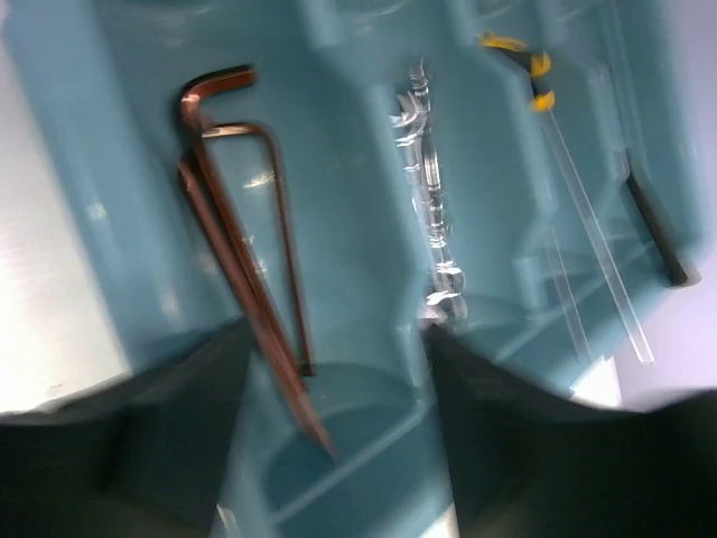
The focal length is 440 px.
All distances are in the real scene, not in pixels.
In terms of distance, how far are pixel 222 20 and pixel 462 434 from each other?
0.739 ft

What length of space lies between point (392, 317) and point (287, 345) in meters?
0.059

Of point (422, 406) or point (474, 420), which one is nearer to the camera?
point (474, 420)

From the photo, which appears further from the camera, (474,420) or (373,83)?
(373,83)

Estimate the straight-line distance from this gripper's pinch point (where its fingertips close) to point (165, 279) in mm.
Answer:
56

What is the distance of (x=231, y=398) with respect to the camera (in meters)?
0.125

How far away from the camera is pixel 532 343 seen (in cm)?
29.1

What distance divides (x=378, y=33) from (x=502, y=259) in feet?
0.573

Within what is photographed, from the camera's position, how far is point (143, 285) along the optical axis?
0.407 ft

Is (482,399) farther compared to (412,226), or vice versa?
(412,226)

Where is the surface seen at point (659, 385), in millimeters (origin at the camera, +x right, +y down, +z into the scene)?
(367, 131, 519)

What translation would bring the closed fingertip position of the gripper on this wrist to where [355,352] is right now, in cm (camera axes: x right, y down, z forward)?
(0.7, 2.7, 10.6)

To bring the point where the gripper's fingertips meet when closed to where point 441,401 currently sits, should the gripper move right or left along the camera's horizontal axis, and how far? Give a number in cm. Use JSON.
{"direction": "right", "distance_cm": 3.0}

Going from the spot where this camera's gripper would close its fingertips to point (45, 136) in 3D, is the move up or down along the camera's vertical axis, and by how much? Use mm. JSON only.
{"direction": "up", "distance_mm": 54}

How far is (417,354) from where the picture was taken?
239mm

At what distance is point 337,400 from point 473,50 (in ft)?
0.782

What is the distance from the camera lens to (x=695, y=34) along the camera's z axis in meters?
0.406

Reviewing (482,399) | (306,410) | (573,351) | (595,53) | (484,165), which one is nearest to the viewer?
(482,399)

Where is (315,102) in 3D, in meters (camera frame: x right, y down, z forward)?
(-0.021, -0.095, 0.240)

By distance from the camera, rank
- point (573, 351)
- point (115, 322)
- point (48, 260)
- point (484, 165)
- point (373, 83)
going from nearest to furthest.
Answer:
point (115, 322), point (48, 260), point (373, 83), point (573, 351), point (484, 165)

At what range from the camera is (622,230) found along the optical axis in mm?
382

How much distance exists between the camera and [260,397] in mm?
228

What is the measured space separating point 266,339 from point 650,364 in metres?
0.504

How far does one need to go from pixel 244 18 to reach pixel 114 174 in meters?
0.149

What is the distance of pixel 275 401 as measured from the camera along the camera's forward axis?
23.2 cm

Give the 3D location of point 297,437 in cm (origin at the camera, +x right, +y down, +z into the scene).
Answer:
(-3.0, 8.6, 23.3)

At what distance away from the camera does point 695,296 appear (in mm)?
465
